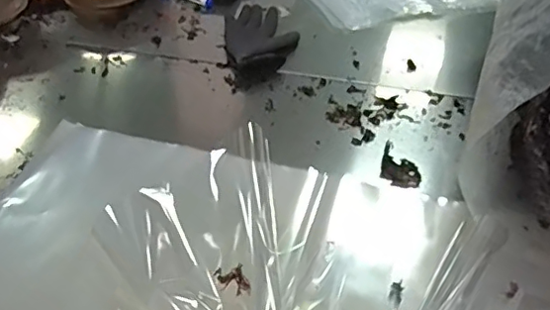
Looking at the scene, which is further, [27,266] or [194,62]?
[194,62]

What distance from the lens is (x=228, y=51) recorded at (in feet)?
3.003

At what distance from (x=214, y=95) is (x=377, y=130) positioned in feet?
0.771

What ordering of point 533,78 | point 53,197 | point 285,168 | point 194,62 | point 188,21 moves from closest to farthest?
1. point 533,78
2. point 53,197
3. point 285,168
4. point 194,62
5. point 188,21

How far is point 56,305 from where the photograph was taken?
1.748ft

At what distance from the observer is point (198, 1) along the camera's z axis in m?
1.034

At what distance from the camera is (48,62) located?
0.891 meters

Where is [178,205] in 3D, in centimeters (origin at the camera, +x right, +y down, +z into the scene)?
(-11.2, 5.8, 63.9)

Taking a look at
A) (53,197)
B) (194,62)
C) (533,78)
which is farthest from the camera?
(194,62)

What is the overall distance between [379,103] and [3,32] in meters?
0.636

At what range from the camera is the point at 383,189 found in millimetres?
717

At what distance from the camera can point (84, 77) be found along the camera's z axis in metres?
0.853

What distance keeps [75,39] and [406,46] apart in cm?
54.6

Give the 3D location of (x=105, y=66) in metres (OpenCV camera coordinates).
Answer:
(-0.269, -0.140, 0.876)

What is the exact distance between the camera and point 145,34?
0.960m

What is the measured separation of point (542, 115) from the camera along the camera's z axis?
0.499 metres

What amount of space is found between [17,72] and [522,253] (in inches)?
28.91

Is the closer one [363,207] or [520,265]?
[520,265]

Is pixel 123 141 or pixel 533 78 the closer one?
pixel 533 78

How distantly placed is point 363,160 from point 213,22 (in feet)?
1.336

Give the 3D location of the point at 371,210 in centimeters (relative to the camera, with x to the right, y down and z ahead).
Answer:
(11.2, 6.7, 69.6)

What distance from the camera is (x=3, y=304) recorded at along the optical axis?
52.6 centimetres

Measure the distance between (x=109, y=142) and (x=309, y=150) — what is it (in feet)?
0.861
